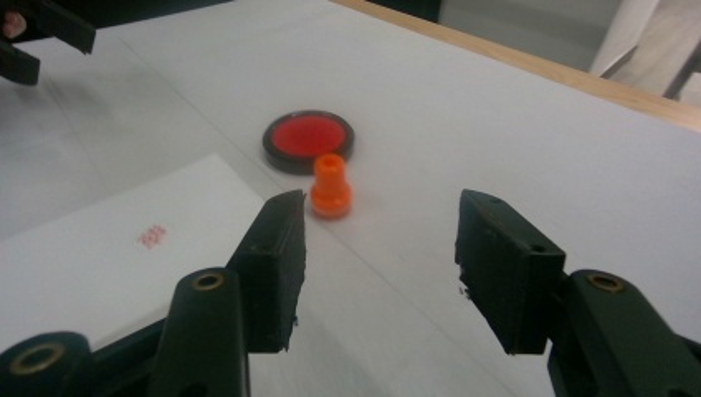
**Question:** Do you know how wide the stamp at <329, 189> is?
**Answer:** 24 millimetres.

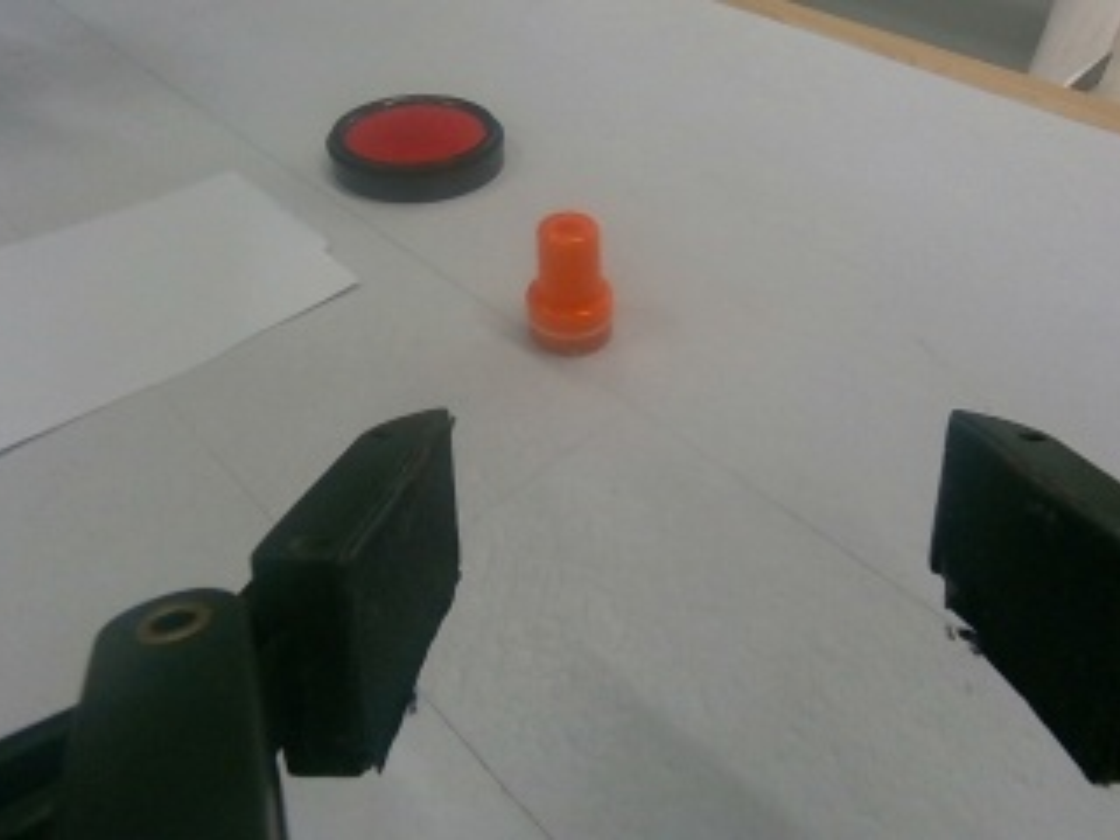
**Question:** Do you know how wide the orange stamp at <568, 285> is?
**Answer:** 21 millimetres.

